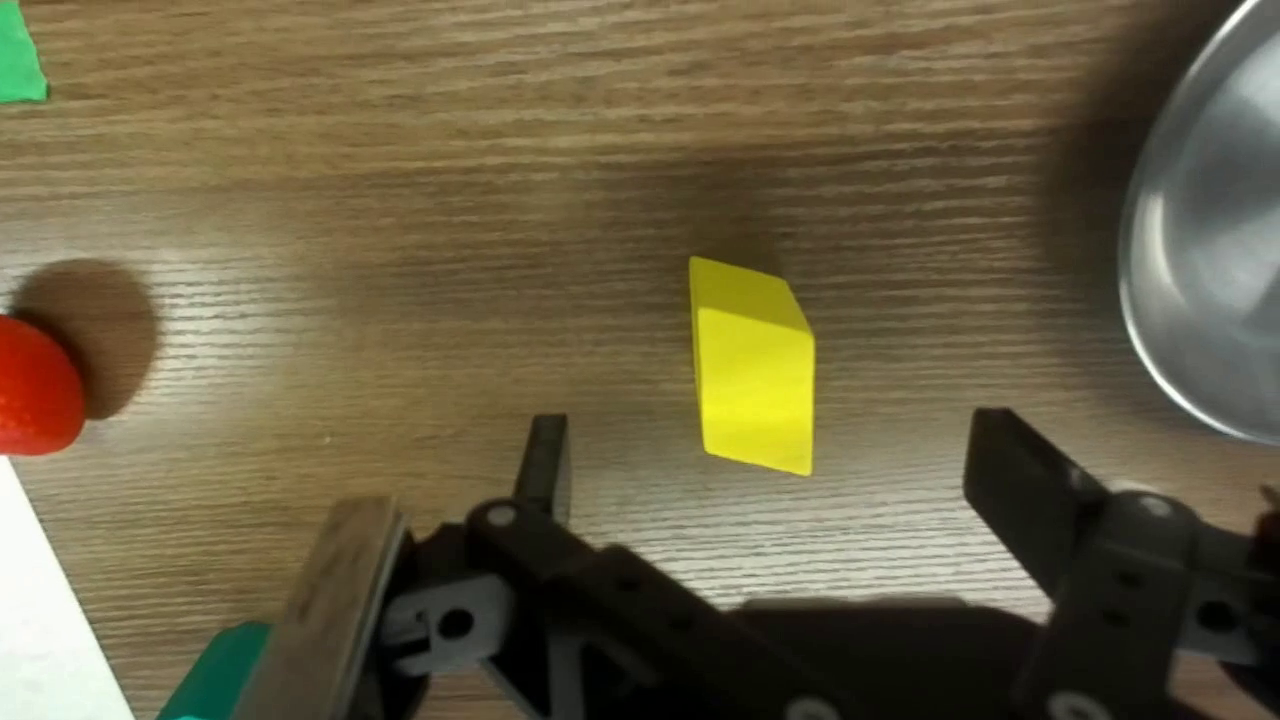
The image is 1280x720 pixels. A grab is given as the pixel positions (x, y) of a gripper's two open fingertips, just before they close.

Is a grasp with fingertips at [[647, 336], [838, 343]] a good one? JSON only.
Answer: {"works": true}

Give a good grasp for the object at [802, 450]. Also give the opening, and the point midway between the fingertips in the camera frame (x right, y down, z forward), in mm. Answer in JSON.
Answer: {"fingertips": [[657, 353], [833, 340]], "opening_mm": 48, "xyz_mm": [29, -3, 200]}

